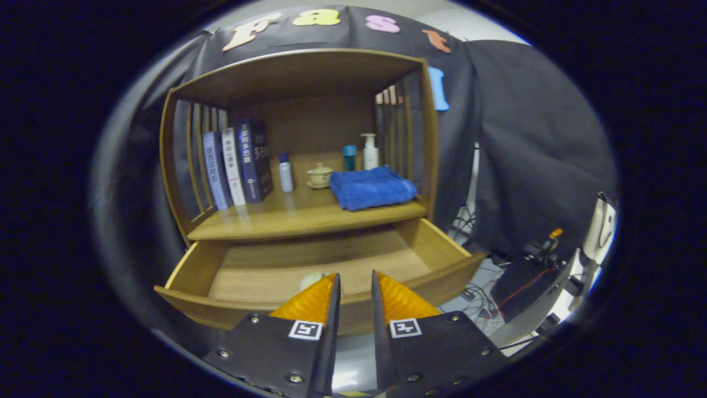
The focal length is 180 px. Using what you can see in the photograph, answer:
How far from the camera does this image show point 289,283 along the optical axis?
12.54 inches

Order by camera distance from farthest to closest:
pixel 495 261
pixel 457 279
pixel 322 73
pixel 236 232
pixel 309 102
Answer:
pixel 495 261
pixel 309 102
pixel 322 73
pixel 236 232
pixel 457 279

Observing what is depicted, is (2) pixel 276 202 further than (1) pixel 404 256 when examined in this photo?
Yes

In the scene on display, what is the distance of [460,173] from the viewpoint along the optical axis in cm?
88.9

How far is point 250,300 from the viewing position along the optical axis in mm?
259

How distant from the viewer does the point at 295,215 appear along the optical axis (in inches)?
14.48

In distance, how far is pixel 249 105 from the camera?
17.98 inches

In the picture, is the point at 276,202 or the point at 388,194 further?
the point at 276,202

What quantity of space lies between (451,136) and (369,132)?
0.448 m

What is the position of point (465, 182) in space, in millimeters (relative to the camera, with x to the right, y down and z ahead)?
(642, -162, 934)

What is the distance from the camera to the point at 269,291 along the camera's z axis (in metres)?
0.293

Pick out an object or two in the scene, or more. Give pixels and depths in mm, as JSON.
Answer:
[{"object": "drawer", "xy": [320, 265], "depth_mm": 377}, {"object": "countertop", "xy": [298, 218], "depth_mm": 355}, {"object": "blue towel", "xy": [371, 188], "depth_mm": 377}]

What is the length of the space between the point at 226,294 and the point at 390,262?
0.374 meters

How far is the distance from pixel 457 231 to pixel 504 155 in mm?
768

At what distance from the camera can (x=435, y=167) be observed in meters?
0.334

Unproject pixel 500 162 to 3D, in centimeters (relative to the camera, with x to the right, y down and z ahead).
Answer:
(79.9, -27.9, 74.5)

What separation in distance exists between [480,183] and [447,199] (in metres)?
0.274

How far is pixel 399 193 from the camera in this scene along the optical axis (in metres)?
0.383
